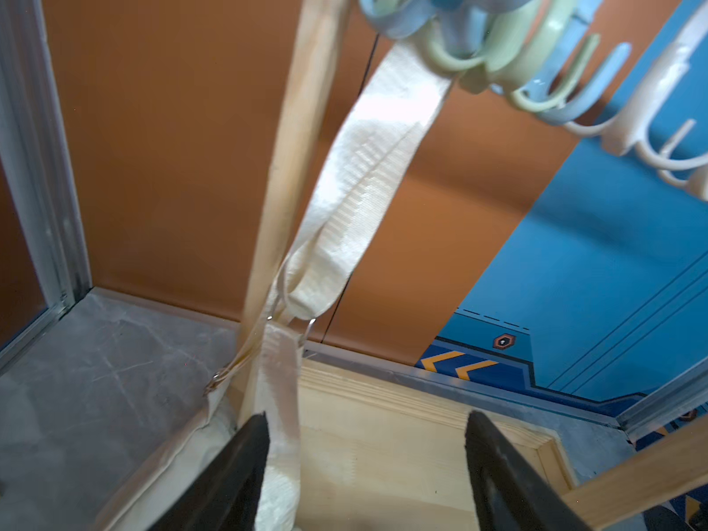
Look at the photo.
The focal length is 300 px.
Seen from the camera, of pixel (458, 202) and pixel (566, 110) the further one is pixel (458, 202).
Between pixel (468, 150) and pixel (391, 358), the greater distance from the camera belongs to pixel (391, 358).
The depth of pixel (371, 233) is 0.176 metres.
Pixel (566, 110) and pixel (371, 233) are 0.117 metres apart.
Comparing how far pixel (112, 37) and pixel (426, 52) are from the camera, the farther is pixel (112, 37).
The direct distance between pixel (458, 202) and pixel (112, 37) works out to 0.427 metres.
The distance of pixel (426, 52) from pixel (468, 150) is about 0.264 metres.
